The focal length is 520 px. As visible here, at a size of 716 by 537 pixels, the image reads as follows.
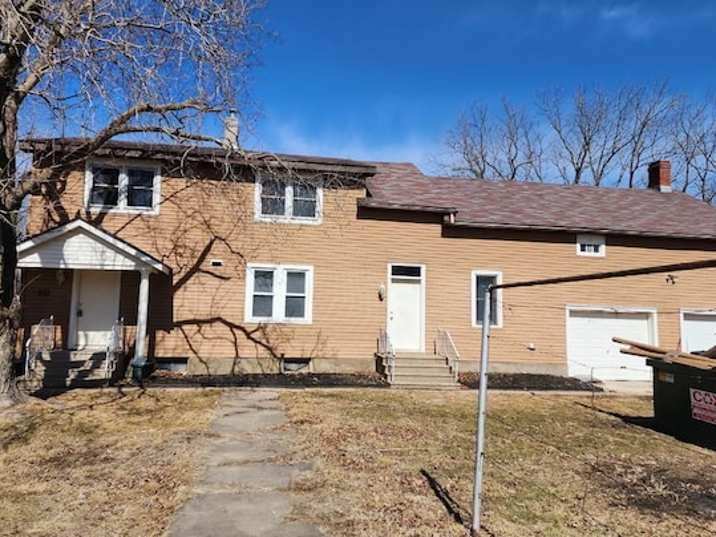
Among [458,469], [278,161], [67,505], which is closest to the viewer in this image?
[67,505]

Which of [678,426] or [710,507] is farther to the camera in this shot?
[678,426]

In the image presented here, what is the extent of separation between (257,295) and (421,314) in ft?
14.8

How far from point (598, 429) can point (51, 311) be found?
39.8 ft

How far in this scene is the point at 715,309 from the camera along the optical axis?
1563 centimetres

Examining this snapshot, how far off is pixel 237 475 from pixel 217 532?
1.52 m

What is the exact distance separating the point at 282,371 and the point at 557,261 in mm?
8445

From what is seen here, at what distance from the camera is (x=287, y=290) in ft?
45.1

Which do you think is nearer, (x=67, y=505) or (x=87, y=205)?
(x=67, y=505)

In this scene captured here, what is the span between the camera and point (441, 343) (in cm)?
1424

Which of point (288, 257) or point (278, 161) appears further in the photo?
point (288, 257)

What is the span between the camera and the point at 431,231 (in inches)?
575

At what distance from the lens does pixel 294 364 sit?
13693 millimetres

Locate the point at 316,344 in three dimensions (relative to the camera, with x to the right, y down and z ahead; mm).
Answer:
(-1097, 2018, 13755)

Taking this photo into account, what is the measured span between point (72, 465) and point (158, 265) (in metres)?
6.49

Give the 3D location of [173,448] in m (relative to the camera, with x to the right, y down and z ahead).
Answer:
(-2.44, 2.38, 6.80)

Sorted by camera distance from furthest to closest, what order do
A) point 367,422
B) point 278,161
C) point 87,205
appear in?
point 87,205, point 278,161, point 367,422

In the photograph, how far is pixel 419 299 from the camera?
47.4 feet

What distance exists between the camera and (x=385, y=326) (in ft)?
46.2

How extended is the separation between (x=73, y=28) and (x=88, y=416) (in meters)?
6.05

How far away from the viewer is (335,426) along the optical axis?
8.27 meters

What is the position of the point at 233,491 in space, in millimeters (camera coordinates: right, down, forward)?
(-1303, 2318, 5394)

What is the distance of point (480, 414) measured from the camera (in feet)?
15.0
